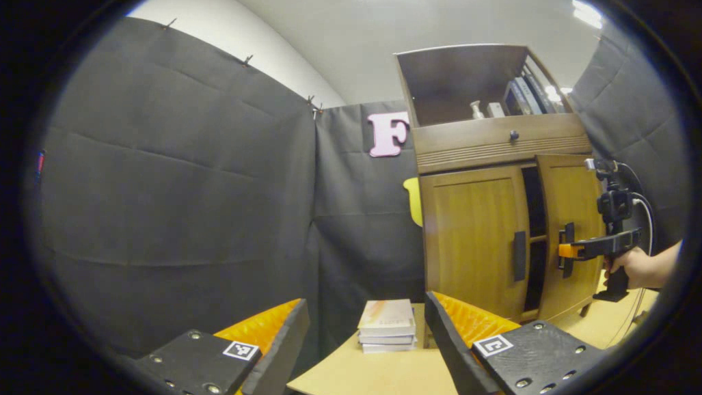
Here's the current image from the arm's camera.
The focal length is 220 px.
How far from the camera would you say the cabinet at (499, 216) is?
Approximately 498 mm.
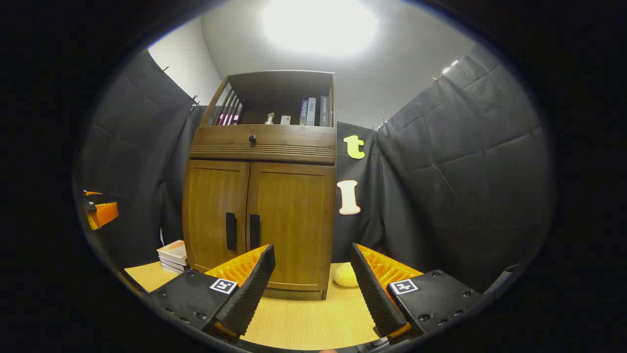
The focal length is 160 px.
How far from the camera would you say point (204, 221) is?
Approximately 425 mm.
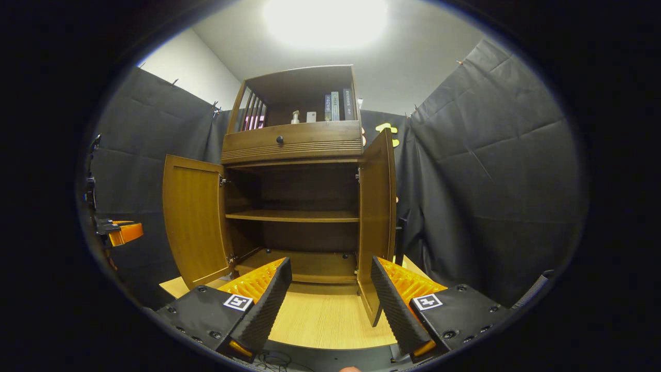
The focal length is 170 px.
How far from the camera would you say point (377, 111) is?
Approximately 1486 mm.
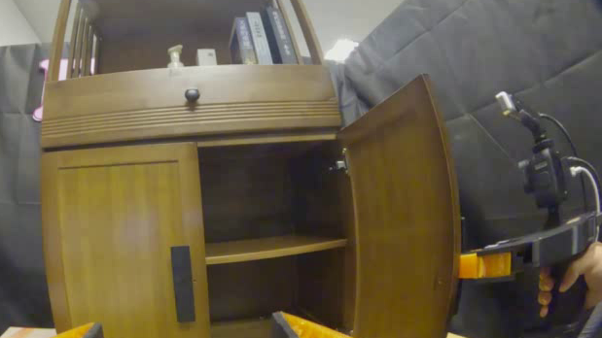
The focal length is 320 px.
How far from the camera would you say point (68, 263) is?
Approximately 409 mm.
